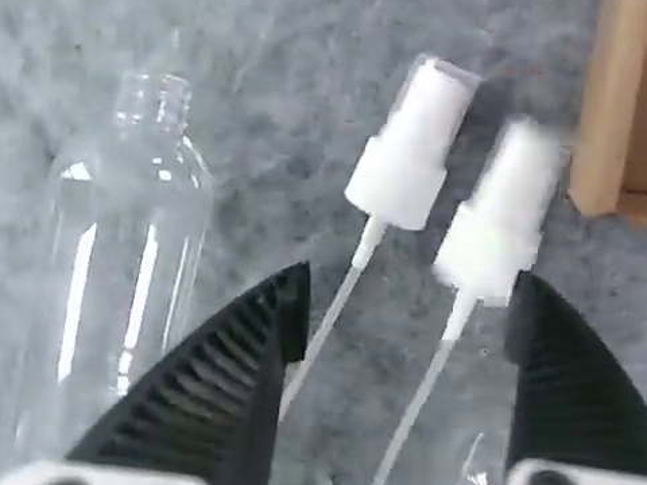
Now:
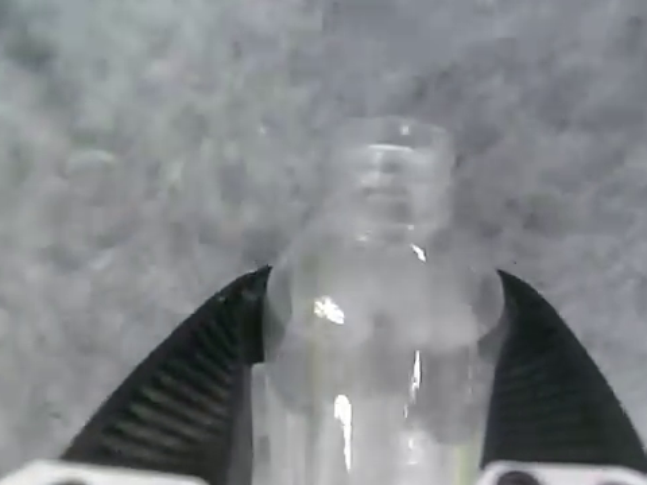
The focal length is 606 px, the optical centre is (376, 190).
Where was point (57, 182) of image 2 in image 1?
out of view
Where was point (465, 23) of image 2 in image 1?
out of view
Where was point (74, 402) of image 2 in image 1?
out of view
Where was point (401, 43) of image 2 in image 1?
out of view
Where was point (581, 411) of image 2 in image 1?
on the gripper
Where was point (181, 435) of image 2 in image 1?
on the gripper
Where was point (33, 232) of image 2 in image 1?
out of view
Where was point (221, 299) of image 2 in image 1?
on the gripper
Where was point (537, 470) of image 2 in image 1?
on the gripper
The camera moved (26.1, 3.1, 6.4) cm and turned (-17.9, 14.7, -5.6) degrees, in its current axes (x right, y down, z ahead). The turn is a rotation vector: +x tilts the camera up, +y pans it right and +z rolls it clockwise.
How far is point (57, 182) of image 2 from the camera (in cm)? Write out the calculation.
In image 1: out of view, so can't triangulate
Estimated depth ≈ 11.8 cm
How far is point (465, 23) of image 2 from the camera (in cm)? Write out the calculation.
In image 1: out of view, so can't triangulate
Estimated depth ≈ 10.3 cm
